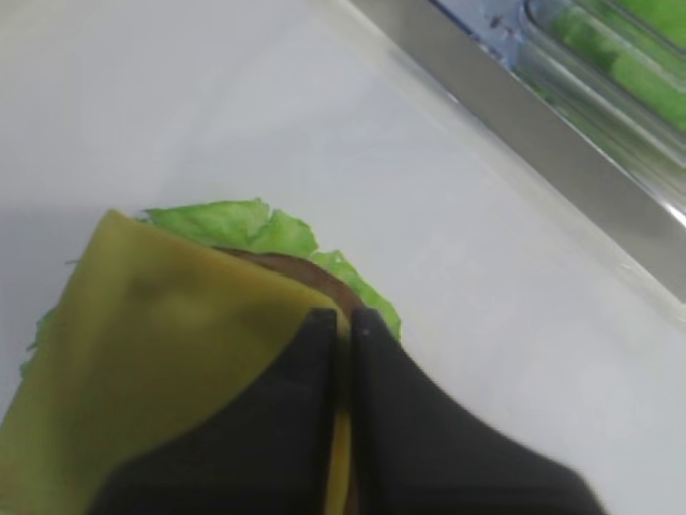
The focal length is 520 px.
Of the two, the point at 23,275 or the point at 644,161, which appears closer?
the point at 644,161

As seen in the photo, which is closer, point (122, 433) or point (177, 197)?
point (122, 433)

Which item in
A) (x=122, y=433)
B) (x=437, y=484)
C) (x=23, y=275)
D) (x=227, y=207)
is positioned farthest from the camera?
(x=23, y=275)

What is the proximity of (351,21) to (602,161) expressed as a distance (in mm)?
108

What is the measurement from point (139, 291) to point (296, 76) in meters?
0.106

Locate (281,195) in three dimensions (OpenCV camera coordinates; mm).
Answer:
(-24, -17, 195)

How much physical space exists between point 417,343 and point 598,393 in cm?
6.3

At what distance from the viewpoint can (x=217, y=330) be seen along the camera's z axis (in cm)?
13.7

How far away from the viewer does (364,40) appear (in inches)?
8.12

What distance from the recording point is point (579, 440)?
176 mm

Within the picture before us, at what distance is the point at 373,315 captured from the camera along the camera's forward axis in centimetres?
11.4

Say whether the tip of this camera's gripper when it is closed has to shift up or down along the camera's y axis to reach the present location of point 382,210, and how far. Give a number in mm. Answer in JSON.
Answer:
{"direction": "up", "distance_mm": 36}

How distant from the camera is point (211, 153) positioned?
199 mm

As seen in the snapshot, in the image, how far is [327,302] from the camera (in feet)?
0.461

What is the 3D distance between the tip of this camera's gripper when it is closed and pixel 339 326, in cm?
1.3

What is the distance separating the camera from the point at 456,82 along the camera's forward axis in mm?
194

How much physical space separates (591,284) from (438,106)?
0.279 ft

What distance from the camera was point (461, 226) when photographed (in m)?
0.191

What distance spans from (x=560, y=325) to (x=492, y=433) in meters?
0.128

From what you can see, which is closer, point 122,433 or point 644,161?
point 122,433

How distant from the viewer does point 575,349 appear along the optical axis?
18.1 cm

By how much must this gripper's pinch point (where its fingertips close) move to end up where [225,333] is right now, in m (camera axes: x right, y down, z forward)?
(-0.031, -0.001, 0.015)

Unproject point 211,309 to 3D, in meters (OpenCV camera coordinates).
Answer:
(-0.036, 0.018, 0.139)

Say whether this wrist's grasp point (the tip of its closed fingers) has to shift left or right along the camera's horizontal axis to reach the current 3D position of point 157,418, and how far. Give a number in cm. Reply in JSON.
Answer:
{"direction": "left", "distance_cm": 4.7}

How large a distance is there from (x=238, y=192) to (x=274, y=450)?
144 mm

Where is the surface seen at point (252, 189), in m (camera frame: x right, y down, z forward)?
(-0.035, -0.019, 0.196)

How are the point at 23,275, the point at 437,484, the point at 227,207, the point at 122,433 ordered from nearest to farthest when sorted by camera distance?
the point at 437,484, the point at 122,433, the point at 227,207, the point at 23,275
